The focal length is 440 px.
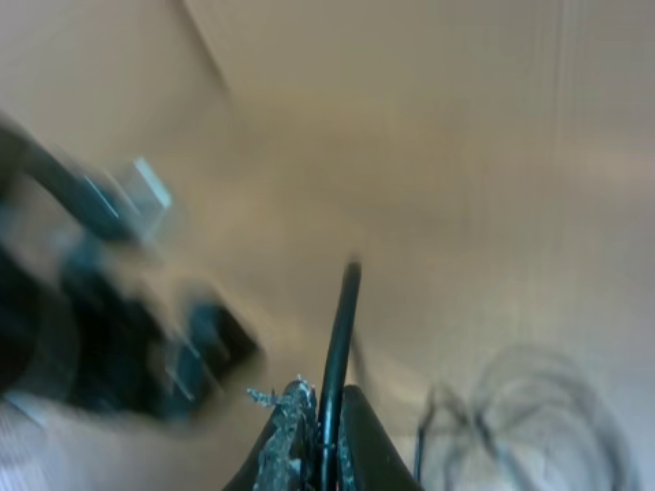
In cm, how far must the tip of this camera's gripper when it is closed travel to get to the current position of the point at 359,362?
36.3

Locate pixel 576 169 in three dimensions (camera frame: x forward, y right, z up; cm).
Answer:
(49.9, 28.6, 8.7)

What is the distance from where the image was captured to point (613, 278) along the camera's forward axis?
0.405 meters

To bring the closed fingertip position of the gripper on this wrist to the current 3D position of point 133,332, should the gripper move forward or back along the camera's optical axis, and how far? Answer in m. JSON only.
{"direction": "forward", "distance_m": 0.136}

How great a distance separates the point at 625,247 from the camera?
1.378 ft

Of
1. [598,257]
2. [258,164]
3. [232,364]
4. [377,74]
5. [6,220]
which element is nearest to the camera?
[6,220]

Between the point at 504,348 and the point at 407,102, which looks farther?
the point at 407,102

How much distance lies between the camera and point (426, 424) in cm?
38.4

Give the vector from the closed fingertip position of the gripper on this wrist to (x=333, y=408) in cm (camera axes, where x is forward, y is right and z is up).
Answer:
(-1.3, -0.1, 0.4)

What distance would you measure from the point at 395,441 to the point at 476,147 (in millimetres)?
386

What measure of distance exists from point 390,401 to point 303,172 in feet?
1.279

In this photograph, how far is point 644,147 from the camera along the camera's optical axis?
0.483 m

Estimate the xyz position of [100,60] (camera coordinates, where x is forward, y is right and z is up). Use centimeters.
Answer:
(81.1, -41.5, 33.8)

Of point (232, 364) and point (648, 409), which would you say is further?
point (648, 409)

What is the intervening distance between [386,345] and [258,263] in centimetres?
22.3

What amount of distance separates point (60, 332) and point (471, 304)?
358 millimetres

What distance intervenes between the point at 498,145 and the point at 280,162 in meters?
0.338

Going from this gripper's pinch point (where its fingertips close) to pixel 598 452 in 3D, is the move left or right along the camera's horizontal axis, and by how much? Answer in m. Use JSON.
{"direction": "right", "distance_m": 0.202}

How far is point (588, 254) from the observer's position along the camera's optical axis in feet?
1.406

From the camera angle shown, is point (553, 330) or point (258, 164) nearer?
point (553, 330)

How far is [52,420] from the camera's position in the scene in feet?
1.790

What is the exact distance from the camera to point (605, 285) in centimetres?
40.4

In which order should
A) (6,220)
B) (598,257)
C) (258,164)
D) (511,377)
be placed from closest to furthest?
(6,220) < (511,377) < (598,257) < (258,164)

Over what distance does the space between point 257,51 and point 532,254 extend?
2.015 ft

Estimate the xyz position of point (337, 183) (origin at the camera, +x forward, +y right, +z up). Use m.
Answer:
(0.639, 0.015, 0.089)

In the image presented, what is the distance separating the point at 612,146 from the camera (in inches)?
19.75

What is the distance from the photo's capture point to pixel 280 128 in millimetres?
798
